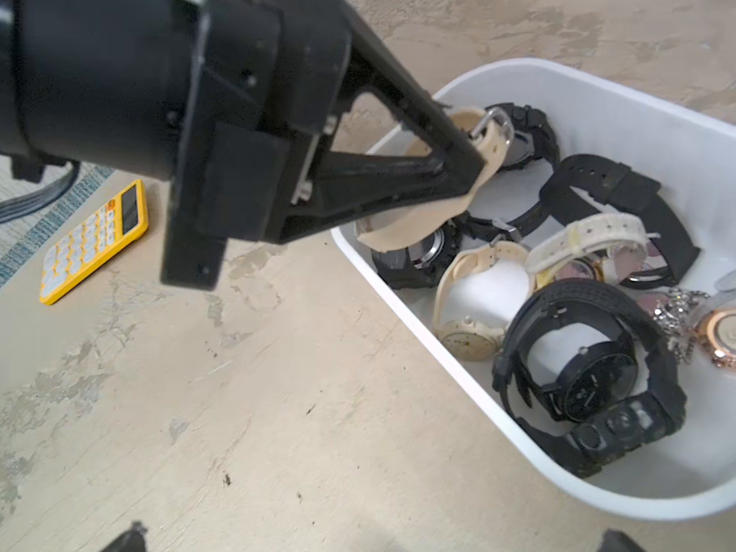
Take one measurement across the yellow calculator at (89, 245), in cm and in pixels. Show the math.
Real size ~ 14.4 cm
Endpoints: (40, 283), (146, 201)
Size in pixels = sqrt((146 - 40)**2 + (283 - 201)**2) = 134 px
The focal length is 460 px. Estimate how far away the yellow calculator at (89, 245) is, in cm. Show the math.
Distance from the camera = focal length * real size / size in pixels = 460 * 14.4 / 134 = 49.4 cm
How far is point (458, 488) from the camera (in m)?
0.238
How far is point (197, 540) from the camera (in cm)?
27.8
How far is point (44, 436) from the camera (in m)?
0.378
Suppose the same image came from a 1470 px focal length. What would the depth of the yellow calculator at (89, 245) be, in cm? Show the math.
Distance from the camera = focal length * real size / size in pixels = 1470 * 14.4 / 134 = 158.0 cm
